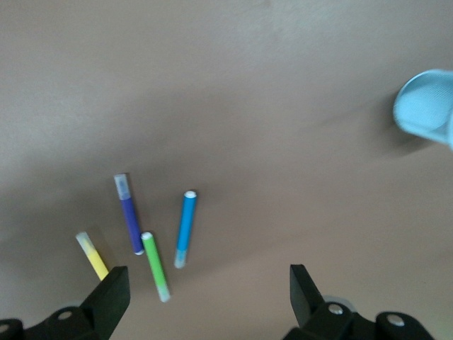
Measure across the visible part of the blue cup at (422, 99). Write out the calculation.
Actual size ≈ 8.2 cm
Opposite edges: (422, 72), (422, 137)
Apparent size = 137 − 72 = 65 px
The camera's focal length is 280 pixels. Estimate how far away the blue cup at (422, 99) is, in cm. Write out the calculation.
Depth = focal length × actual size / apparent size = 280 × 8.2 / 65 = 35.3 cm
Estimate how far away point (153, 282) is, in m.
0.460
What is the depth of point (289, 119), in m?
0.367
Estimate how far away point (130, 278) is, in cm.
45.7
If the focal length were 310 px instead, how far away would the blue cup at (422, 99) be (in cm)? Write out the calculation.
Depth = focal length × actual size / apparent size = 310 × 8.2 / 65 = 39.1 cm
